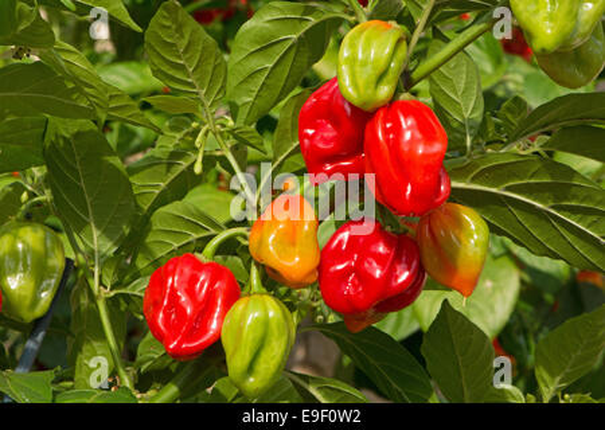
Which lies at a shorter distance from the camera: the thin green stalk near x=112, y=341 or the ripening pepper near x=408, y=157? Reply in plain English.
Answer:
The ripening pepper is nearer.
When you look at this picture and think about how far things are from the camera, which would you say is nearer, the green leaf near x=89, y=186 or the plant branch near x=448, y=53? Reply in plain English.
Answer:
The plant branch is in front.
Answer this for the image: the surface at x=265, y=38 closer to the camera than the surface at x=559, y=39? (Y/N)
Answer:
N
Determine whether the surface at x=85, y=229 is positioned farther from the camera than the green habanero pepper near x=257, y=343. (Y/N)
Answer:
Y
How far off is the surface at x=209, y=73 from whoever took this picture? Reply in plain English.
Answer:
64.3cm.
